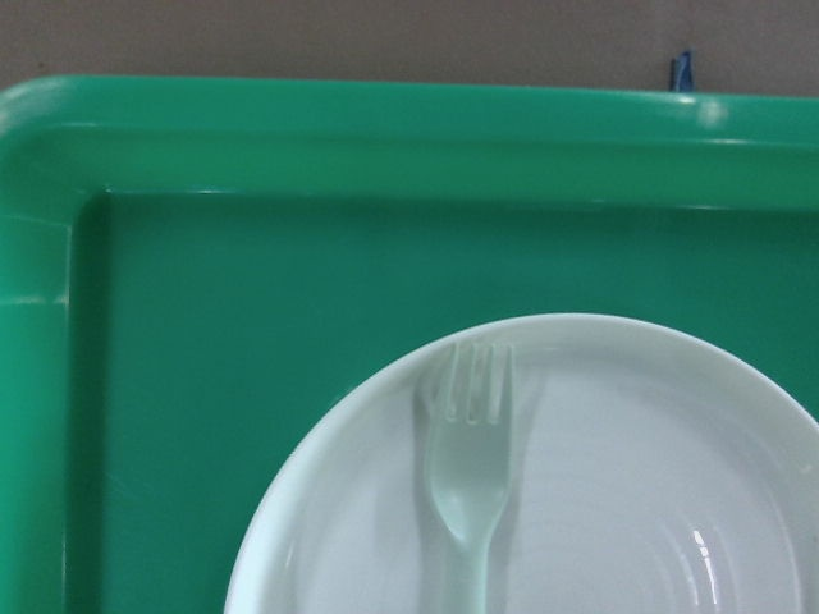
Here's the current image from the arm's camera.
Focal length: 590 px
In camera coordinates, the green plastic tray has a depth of 7.0 inches.
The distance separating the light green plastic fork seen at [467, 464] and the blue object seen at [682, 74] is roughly 5.5 inches.
